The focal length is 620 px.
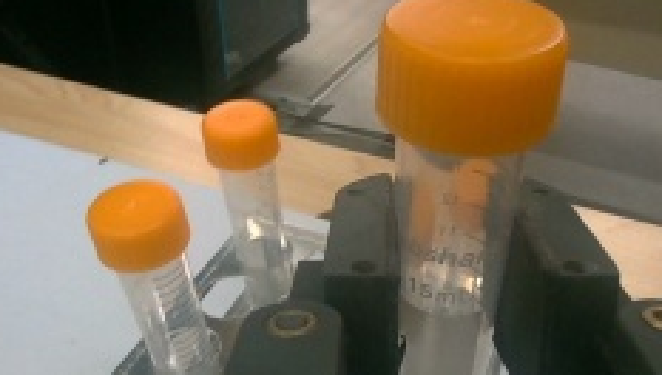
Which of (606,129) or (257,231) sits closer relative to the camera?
(257,231)

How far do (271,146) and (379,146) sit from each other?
5.043ft

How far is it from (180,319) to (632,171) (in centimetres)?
170.2

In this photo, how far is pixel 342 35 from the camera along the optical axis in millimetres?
2340

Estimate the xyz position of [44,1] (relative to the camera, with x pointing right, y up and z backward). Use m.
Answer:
(-0.645, 0.419, -1.518)

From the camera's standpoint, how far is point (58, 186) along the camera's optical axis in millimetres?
373

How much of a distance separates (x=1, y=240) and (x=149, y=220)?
0.23 meters

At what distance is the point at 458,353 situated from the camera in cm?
9.0

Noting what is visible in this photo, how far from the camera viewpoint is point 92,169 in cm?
38.6

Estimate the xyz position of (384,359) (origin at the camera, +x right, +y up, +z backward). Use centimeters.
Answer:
(0.7, -2.2, -7.7)

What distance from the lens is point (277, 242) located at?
20.3 centimetres

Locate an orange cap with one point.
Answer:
(470, 83)

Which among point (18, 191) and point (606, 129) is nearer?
point (18, 191)

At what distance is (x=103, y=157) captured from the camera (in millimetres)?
434

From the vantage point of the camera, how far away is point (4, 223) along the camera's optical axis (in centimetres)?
34.4

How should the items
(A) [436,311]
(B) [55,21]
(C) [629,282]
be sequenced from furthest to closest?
1. (B) [55,21]
2. (C) [629,282]
3. (A) [436,311]

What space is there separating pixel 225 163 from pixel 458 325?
0.343ft

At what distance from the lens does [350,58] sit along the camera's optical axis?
218.5 cm
